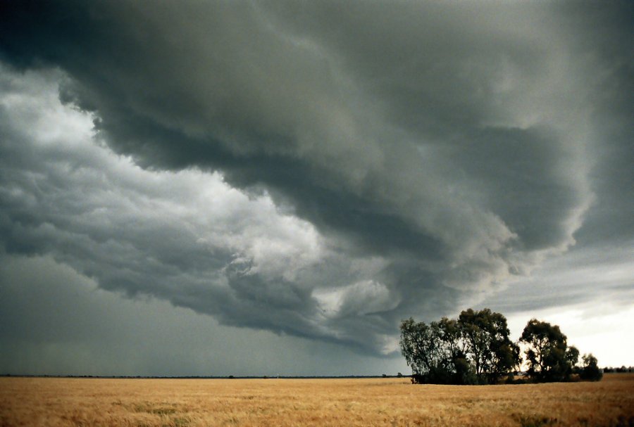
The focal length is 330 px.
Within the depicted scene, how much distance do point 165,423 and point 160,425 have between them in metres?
0.81

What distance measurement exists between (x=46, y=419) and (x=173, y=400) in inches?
603

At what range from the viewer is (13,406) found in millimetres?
28781

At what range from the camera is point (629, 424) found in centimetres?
1964

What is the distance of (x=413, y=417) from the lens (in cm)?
2241

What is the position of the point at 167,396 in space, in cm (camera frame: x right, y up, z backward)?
(-1894, -2318, -4166)

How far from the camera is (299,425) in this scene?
20297mm

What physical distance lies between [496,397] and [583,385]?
24832mm

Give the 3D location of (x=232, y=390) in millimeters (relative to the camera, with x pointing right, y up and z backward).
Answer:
(-14568, -30467, -56500)

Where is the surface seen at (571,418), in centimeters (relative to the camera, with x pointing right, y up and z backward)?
(1622, -1310, -2097)

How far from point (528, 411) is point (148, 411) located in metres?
30.0

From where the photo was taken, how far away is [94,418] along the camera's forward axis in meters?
22.6

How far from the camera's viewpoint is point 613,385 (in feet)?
149

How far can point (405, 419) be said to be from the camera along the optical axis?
21.6 m

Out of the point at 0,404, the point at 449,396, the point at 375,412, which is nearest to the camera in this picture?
the point at 375,412

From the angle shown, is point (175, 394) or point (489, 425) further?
point (175, 394)

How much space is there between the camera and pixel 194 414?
2517cm

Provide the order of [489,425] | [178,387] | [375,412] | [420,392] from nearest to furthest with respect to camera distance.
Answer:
[489,425] < [375,412] < [420,392] < [178,387]

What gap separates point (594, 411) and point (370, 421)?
51.3ft

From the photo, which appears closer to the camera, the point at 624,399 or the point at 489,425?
the point at 489,425

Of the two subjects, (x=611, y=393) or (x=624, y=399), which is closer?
(x=624, y=399)

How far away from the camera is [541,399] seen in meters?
30.0

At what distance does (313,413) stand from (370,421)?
198 inches
